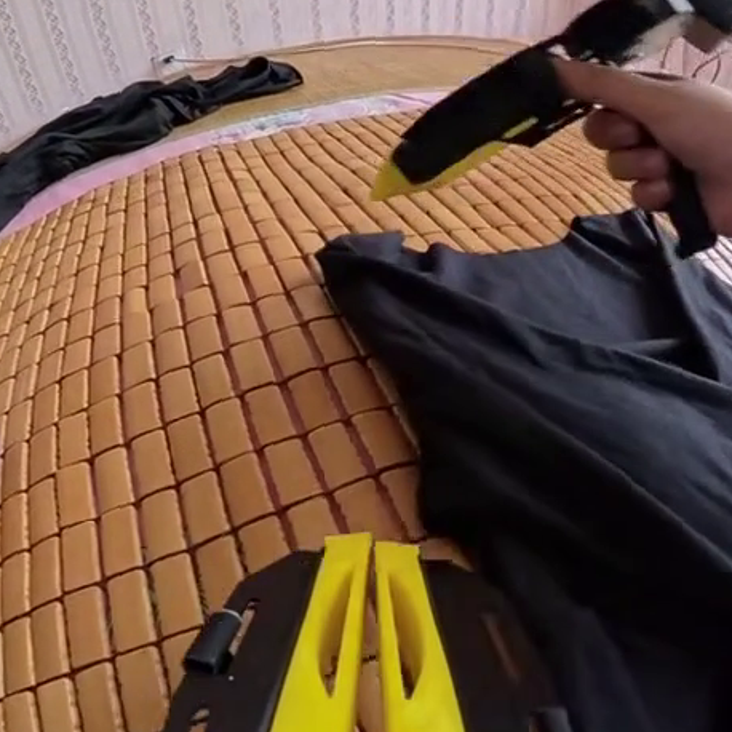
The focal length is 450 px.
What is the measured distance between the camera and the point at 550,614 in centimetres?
17.7

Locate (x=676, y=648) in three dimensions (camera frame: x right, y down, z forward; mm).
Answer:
(160, 127, 161)

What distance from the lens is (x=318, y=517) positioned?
233mm

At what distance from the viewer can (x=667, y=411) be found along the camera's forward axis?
25.5 centimetres

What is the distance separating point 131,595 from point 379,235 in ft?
1.137

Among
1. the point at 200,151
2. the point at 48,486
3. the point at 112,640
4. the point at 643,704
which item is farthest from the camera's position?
the point at 200,151

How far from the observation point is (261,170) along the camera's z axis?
23.47 inches

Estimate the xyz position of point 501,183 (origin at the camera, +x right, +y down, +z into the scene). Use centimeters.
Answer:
(15.7, -23.2, 53.9)

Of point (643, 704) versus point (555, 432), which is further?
point (555, 432)

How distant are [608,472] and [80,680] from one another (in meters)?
0.305

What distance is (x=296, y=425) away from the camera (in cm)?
27.9

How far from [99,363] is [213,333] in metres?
0.100

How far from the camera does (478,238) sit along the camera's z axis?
17.37 inches

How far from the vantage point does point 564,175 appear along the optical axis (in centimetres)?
57.2

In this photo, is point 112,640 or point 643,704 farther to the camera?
point 112,640

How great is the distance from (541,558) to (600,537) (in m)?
0.033

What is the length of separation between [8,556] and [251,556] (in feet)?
0.596

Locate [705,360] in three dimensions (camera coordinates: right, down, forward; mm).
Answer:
(263, -26, 304)

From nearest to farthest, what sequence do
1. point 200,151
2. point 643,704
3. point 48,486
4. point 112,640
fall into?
point 643,704, point 112,640, point 48,486, point 200,151

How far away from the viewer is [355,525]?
228mm

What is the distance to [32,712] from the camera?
155 mm

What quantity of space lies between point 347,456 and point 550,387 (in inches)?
5.19

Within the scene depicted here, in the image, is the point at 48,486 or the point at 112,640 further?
the point at 48,486
